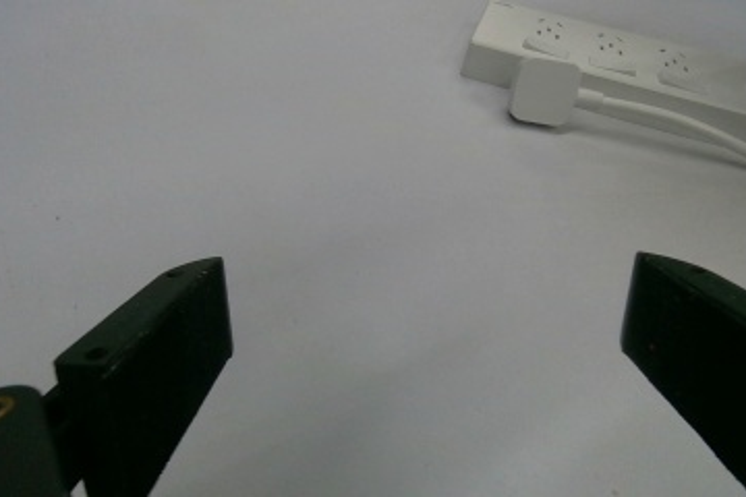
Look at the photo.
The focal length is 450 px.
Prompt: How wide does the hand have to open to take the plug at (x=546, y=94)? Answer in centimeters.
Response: I'd say 3.8cm.

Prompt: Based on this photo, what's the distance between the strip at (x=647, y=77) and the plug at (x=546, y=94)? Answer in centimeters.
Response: About 7.7cm.

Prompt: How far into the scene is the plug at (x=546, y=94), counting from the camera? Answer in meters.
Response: 0.266m.

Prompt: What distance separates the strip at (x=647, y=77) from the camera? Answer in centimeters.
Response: Approximately 28.5cm.

